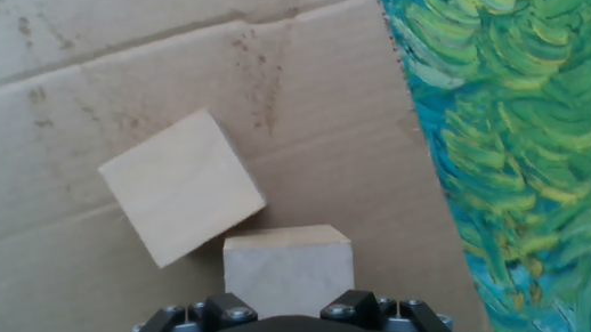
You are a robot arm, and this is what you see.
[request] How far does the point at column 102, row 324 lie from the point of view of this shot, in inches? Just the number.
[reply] 12.2
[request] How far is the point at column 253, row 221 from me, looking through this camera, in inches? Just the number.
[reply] 12.5
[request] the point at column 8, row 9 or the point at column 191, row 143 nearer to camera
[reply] point at column 191, row 143
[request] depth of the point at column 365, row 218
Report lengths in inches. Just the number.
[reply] 12.7
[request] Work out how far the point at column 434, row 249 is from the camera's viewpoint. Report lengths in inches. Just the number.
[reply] 12.8
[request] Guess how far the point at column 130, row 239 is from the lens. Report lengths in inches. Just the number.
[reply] 12.3
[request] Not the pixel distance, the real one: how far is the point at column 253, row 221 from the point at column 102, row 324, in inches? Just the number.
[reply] 4.3
